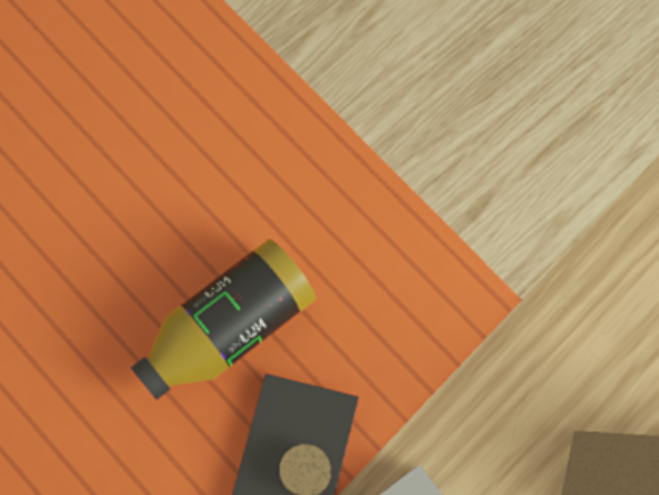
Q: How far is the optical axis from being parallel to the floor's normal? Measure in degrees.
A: 19
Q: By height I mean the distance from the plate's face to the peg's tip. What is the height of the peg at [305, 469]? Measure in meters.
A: 0.018
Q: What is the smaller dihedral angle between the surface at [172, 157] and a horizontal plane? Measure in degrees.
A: 0
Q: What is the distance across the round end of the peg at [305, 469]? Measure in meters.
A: 0.035
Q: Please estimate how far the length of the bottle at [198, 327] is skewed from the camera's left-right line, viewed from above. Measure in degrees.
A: 39
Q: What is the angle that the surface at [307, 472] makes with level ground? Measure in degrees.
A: 0
